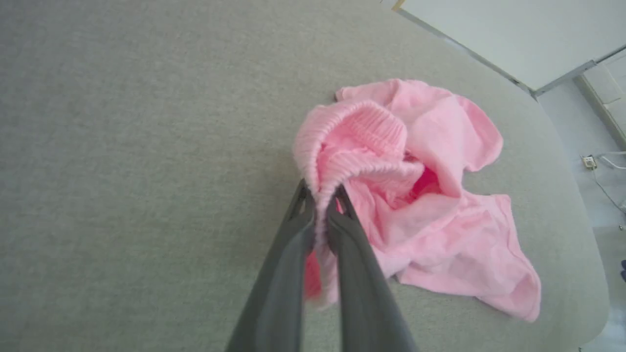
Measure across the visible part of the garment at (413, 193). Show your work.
True size ≈ 20.1 cm
Opposite edges: (402, 80), (424, 288)
Size in the image = √((424 − 402)² + (288 − 80)²) = 209 px
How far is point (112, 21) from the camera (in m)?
0.168
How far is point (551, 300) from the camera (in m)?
0.290
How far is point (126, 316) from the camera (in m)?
0.123
